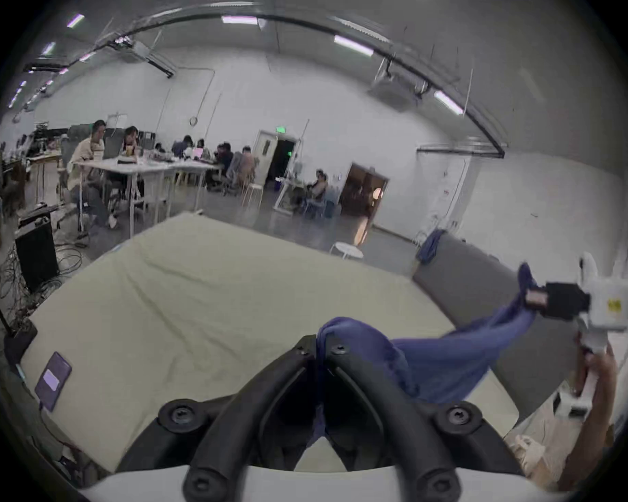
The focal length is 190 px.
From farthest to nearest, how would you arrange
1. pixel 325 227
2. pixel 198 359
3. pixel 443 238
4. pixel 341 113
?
pixel 341 113, pixel 325 227, pixel 443 238, pixel 198 359

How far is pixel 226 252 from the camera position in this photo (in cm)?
97.4

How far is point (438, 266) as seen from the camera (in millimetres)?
1341

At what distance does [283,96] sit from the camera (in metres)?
5.423

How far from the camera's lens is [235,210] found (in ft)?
11.650

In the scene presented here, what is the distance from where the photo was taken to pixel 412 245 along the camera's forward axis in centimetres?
738.7

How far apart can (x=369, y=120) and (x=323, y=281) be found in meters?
7.294

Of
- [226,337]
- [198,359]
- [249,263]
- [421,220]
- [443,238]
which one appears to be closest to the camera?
[198,359]

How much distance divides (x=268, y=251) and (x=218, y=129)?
7.033 metres

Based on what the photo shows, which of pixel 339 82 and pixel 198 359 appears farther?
pixel 339 82

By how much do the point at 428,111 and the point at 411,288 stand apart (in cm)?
766.1

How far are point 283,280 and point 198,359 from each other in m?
0.576

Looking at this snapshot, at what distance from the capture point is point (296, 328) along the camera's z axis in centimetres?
67.2

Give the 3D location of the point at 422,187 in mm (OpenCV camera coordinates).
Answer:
(4610, -2708, 7201)

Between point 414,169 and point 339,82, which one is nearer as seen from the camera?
point 339,82

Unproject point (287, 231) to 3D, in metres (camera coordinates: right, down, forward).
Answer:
(-0.475, -0.341, 3.433)

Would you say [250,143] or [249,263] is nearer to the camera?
[249,263]

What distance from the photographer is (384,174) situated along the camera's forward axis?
6903 millimetres

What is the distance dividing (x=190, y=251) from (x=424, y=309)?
1450 millimetres

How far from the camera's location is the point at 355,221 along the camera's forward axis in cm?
733.3

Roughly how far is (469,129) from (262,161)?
25.757 ft

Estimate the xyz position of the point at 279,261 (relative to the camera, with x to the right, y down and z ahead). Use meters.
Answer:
(-0.198, 0.061, 1.114)

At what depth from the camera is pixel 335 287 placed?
104.6 cm
